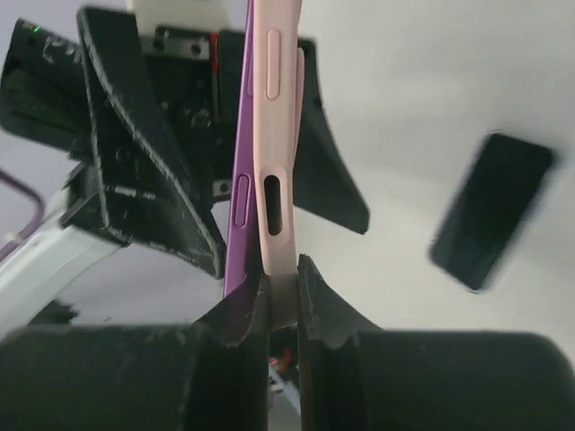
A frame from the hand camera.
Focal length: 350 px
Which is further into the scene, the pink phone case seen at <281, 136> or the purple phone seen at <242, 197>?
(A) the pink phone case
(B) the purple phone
(B)
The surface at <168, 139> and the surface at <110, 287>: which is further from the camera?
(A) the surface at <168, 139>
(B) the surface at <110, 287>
(B)
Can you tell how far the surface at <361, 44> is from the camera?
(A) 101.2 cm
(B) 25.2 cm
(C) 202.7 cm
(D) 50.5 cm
(D)
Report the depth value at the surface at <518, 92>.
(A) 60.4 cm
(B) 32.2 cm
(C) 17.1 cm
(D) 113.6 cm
(B)
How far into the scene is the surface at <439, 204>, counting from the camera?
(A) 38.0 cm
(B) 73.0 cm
(A)
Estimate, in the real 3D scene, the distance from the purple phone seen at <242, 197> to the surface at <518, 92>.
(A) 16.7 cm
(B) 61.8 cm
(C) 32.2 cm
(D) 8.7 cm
(C)
